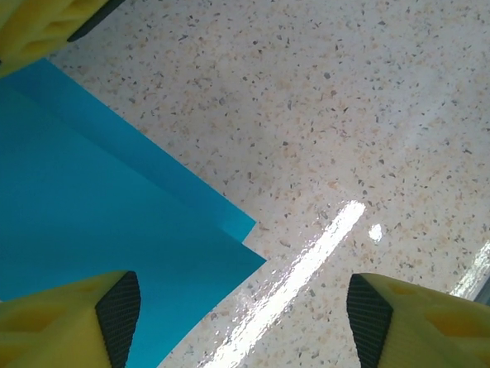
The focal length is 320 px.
Query: Looking at this wrist-camera photo, should the end effector go up or down to be pointed right at the blue paper seen at 39,82? Return JSON.
Result: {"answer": "up"}
Query: How far does the blue paper seen at 39,82 sit to either side of the jaws? [inches] Return JSON. Use signs: + is right.
Result: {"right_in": -3.8}
Query: How far in front of the tool tip does the blue paper seen at 39,82 sit along the approach axis, ignoring sideways offset? [inches] Return JSON.
Result: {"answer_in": 3.2}
